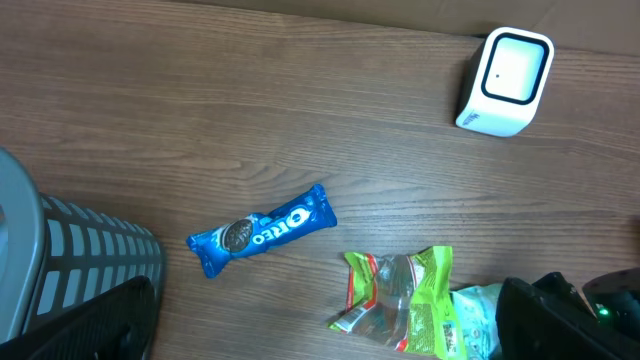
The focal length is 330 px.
Prompt: Relative to the TCP, is the barcode seen at (352, 316) off to the right?
[1] Yes [2] No
Response: [1] Yes

Prompt: My fingers vs the blue packet seen at (243, 239): how far apart, left to right?
[1] right by 100 millimetres [2] left by 100 millimetres
Response: [2] left by 100 millimetres

Prompt: From the wrist camera view, is the green packet seen at (401, 313) on the gripper's left side?
[1] Yes [2] No
Response: [2] No

Prompt: depth from camera for the barcode seen at (352, 316)
[1] 401 millimetres [2] 197 millimetres [3] 816 millimetres
Response: [1] 401 millimetres

